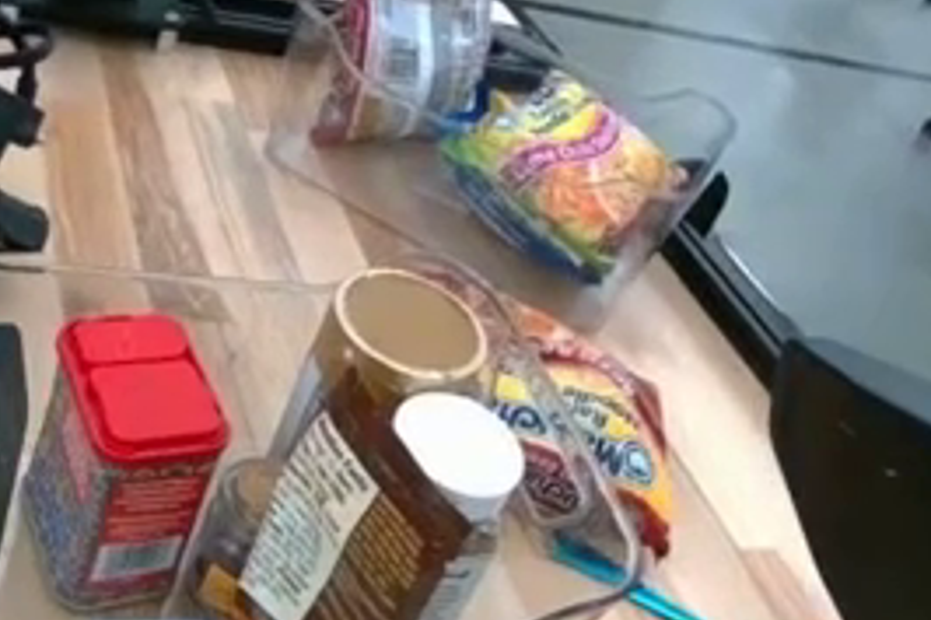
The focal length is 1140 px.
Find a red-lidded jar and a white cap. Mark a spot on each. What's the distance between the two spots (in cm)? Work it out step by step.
Red-lidded jar: at (134, 439), depth ≈ 36.4 cm
White cap: at (453, 432), depth ≈ 37.3 cm
Difference in the image plane ≈ 10.3 cm
Depth difference = 37.3 − 36.4 = 0.9 cm
Total distance = √(difference in the image plane² + depth difference²) = √(10.3² + 0.9²) = 10.3 cm
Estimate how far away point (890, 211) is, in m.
3.224
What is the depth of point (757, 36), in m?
4.111
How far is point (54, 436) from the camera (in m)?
0.403
